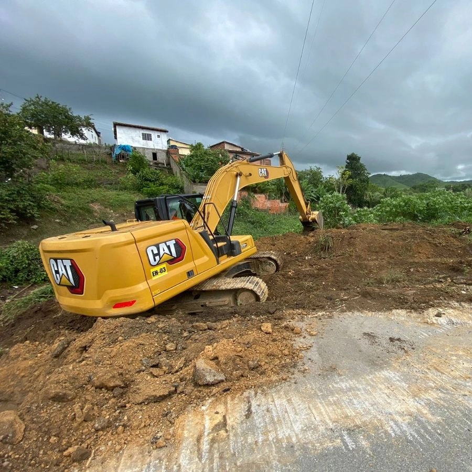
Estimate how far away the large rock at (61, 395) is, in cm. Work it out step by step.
Opposite edges: (45, 391), (74, 398)
Physical size ≈ 24.7 cm
Apparent size = sqrt((74 - 45)^2 + (398 - 391)^2) = 30 px
Focal length ≈ 260 px
Depth = focal length * physical size / apparent size = 260 * 24.7 / 30 = 214.1 cm
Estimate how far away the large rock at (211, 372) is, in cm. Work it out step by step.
Opposite edges: (193, 376), (225, 376)
Physical size ≈ 29.3 cm
Apparent size = 225 - 193 = 32 px
Depth = focal length * physical size / apparent size = 260 * 29.3 / 32 = 238.1 cm
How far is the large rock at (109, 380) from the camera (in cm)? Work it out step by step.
Opposite edges: (91, 378), (124, 383)
Physical size ≈ 29.6 cm
Apparent size = sqrt((124 - 91)^2 + (383 - 378)^2) = 33 px
Depth = focal length * physical size / apparent size = 260 * 29.6 / 33 = 233.2 cm
